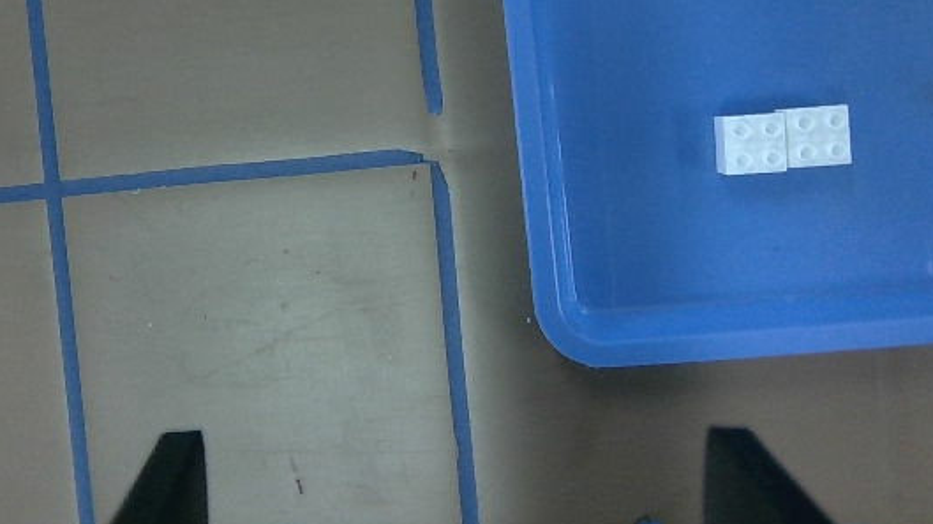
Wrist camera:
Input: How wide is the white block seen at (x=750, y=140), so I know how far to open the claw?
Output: Probably around 3.5 centimetres.
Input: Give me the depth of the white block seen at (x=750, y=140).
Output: The depth is 43.9 centimetres.
